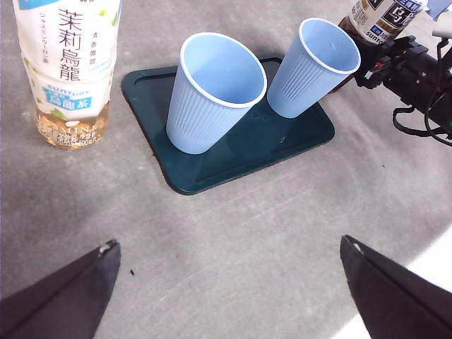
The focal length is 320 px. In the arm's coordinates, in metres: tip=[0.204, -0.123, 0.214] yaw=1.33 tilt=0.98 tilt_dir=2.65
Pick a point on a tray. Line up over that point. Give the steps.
Tray: at (233, 159)
Spot straight below the gripper: (156, 321)
Offset right in the image ≈ 0.067 m
Offset up in the image ≈ 0.176 m
Image right, in the arm's axes = (cos(yaw), sin(yaw)) = (cos(1.33), sin(1.33)) = (0.238, 0.971)
Image up, in the arm's axes = (-sin(yaw), cos(yaw)) = (-0.971, 0.238)
Move = offset right × image right + offset up × image up = 0.067 × (0.238, 0.971) + 0.176 × (-0.971, 0.238) = (-0.155, 0.107) m
Target = tip + move = (0.204, -0.123) + (-0.155, 0.107) = (0.049, -0.016) m
Length of the move = √((-0.155)² + 0.107²) = 0.188 m
Lined up before moving (within 0.02 m)? 0.188 ≥ 0.02, so no
